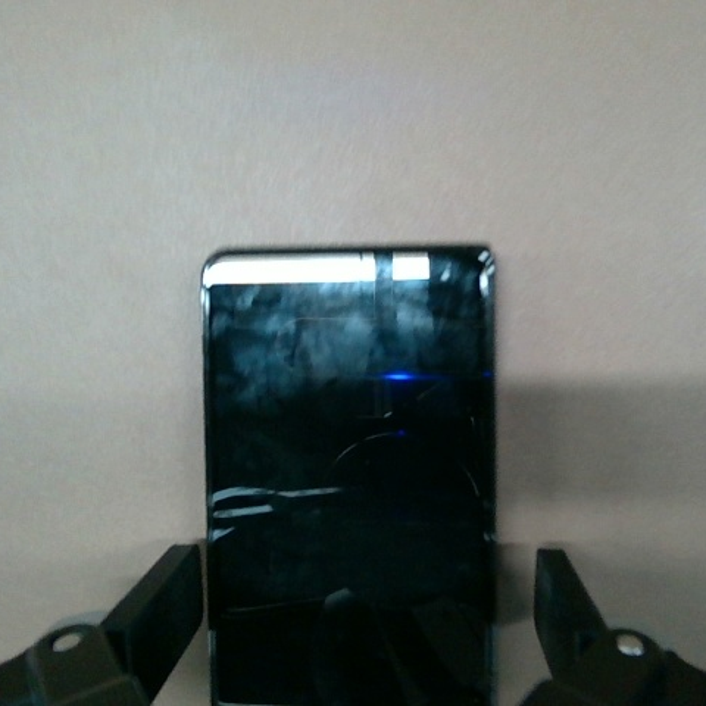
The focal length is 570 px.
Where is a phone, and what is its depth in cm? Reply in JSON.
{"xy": [350, 396], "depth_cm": 14.0}
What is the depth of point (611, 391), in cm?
14.8
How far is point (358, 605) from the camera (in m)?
0.141
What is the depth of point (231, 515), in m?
0.140
